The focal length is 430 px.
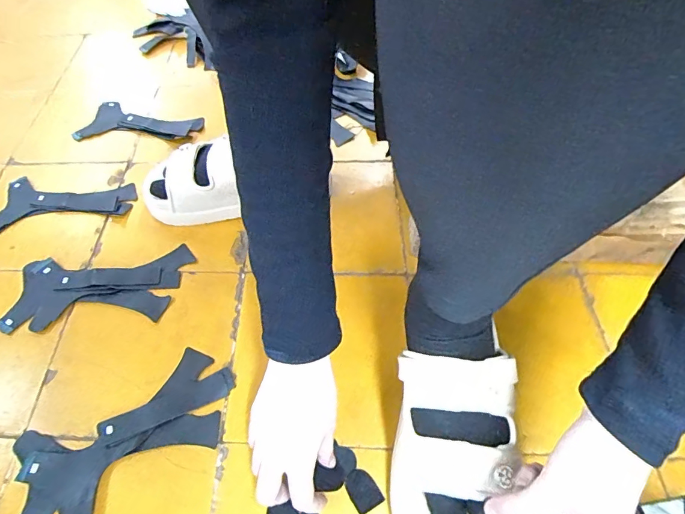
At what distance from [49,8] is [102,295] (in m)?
0.906

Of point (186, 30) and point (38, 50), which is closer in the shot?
point (186, 30)

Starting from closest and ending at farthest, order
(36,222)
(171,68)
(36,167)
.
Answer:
(36,222) → (36,167) → (171,68)

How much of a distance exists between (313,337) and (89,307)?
0.313m

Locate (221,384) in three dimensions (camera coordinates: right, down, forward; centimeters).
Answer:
(-12.9, 13.5, 44.0)

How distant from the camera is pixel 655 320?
0.284m

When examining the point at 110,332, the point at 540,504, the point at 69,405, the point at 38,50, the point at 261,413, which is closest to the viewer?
the point at 540,504

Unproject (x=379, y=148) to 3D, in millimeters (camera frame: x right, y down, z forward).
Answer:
(54, -168, 671)

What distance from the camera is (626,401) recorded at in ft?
0.889

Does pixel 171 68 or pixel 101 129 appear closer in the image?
pixel 101 129

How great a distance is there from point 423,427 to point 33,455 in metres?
0.368

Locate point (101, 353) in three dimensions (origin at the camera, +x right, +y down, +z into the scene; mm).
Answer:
(-268, 107, 448)

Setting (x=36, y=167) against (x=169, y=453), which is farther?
(x=36, y=167)

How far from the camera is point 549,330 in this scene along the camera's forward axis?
0.492m

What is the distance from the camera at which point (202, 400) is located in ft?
1.412

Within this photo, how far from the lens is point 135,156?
24.67 inches

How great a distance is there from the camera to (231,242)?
0.543 m

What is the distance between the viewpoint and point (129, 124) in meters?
0.667

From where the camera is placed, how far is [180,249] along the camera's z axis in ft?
1.757

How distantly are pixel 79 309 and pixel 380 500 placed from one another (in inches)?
15.25

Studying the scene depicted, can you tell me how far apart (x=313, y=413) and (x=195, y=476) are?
0.145m

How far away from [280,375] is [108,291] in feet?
0.880

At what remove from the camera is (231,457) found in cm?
40.2
